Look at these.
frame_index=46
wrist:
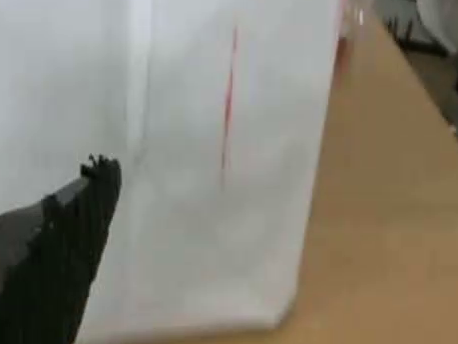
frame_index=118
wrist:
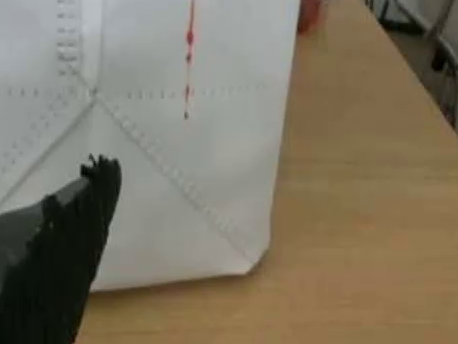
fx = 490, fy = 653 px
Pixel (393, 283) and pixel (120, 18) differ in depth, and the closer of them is pixel (120, 18).
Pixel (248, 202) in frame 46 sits 25.4 centimetres from the camera.
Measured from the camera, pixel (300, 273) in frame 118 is 30.3 centimetres away.
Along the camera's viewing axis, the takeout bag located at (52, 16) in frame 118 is 20.7 centimetres out.
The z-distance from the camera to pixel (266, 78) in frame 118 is 24.6 centimetres.
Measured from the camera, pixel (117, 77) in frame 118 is 22.1 centimetres away.
